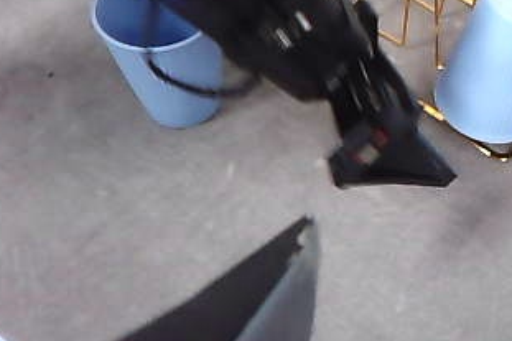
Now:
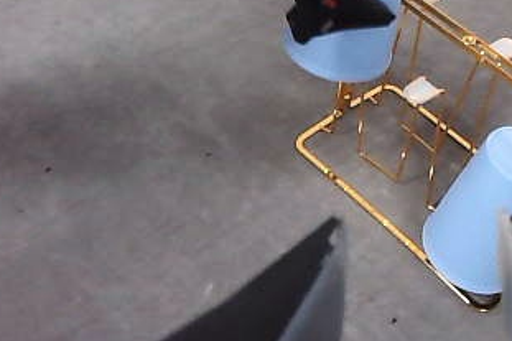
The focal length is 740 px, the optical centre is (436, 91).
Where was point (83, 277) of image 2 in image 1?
[104, 173]
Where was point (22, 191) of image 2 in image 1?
[29, 99]
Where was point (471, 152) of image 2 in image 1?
[473, 6]
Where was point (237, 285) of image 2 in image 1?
[258, 163]
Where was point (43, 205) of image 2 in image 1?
[53, 109]
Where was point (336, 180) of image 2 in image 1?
hidden
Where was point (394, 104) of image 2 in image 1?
out of view
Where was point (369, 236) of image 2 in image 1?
hidden
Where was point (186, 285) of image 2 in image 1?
[208, 169]
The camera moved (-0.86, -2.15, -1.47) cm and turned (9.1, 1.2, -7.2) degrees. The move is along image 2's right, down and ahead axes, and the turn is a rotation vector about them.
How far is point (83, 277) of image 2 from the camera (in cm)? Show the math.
Match in image 1: (104, 173)
Lens distortion: small
Without the rotation = (104, 173) rotated by (-9.1, -1.2, 7.2) degrees = (61, 251)
Shift in y = 251 - 277 = -26 px
Pixels from centre = 251 - 91 = 160 px
Depth = (focal length × move down - pixels from centre × move ahead) / shift = (740 × (-2.15) - 160 × (-1.47)) / (-26) = (-1591 - (-235.2)) / (-26) = -1355.8 / (-26) = 52.1 cm
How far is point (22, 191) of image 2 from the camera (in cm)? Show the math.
Match in image 1: (29, 99)
Lens distortion: small
Without the rotation = (29, 99) rotated by (-9.1, -1.2, 7.2) degrees = (0, 165)
Shift in y = 165 - 191 = -26 px
Pixels from centre = 165 - 91 = 74 px
Depth = (focal length × move down - pixels from centre × move ahead) / shift = (740 × (-2.15) - 74 × (-1.47)) / (-26) = (-1591 - (-108.78)) / (-26) = -1482.22 / (-26) = 57.0 cm
